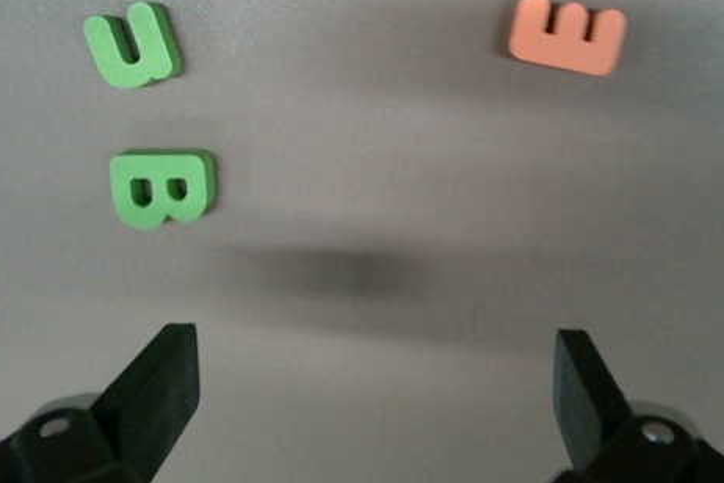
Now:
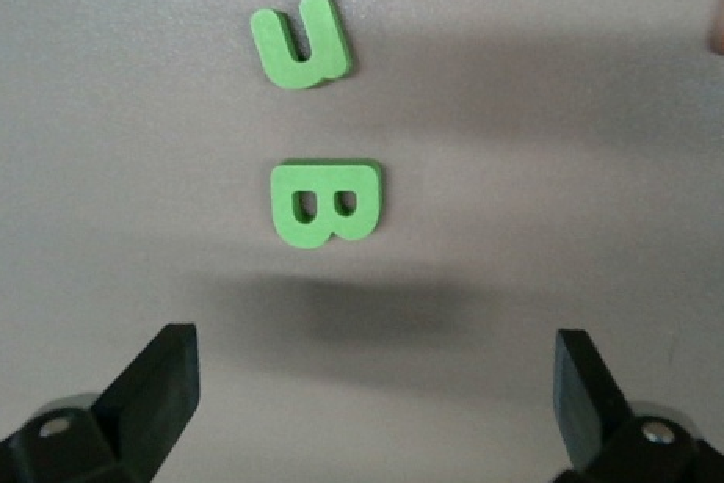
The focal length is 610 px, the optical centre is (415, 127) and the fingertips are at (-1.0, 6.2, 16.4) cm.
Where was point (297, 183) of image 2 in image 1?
[134, 172]
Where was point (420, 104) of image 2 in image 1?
[243, 100]
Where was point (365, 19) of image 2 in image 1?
[192, 24]
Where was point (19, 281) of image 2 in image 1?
out of view
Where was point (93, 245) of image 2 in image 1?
out of view
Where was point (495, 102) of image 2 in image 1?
[310, 99]
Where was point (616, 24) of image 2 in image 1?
[415, 28]
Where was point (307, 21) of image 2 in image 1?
[135, 27]
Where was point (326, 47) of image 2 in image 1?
[153, 51]
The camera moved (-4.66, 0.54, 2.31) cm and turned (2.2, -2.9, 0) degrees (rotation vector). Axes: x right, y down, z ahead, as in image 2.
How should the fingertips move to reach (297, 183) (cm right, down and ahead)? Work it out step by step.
Match in image 1: (134, 172)
Lens distortion: small
With the camera's turn undone = (134, 172) rotated by (-2.2, 2.9, 0) degrees = (170, 194)
Shift in x = 170 - 297 = -127 px
Pixels from centre = 170 - 415 = -245 px
Depth = (focal length * move right - pixels from centre * move ahead) / shift = (610 * (-4.66) - (-245) * 2.31) / (-127) = (-2842.6 - (-565.95)) / (-127) = -2276.65 / (-127) = 17.9 cm
Right of the camera = (x - centre x) * depth / focal length = (297 - 415) * 17.9 / 610 = -3.5 cm
Down from the camera = (y - centre y) * depth / focal length = (183 - 127) * 17.9 / 610 = 1.6 cm
Offset = (right, down, depth) - fingertips = (-3.5, 1.6, 17.9) - (-1.0, 6.2, 16.4) = (-2.5, -4.6, 1.5) cm
Would the fingertips close on that exact spot? no
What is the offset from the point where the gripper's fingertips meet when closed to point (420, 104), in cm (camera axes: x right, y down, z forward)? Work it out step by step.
Match in image 1: (243, 100)
Lens distortion: small
With the camera's turn undone = (243, 100) rotated by (-2.2, 2.9, 0) degrees = (276, 124)
Shift in x = 276 - 420 = -144 px
Pixels from centre = 276 - 415 = -139 px
Depth = (focal length * move right - pixels from centre * move ahead) / shift = (610 * (-4.66) - (-139) * 2.31) / (-144) = (-2842.6 - (-321.09)) / (-144) = -2521.51 / (-144) = 17.5 cm
Right of the camera = (x - centre x) * depth / focal length = (420 - 415) * 17.5 / 610 = 0.1 cm
Down from the camera = (y - centre y) * depth / focal length = (104 - 127) * 17.5 / 610 = -0.7 cm
Offset = (right, down, depth) - fingertips = (0.1, -0.7, 17.5) - (-1.0, 6.2, 16.4) = (1.1, -6.9, 1.1) cm
Would the fingertips close on that exact spot? no
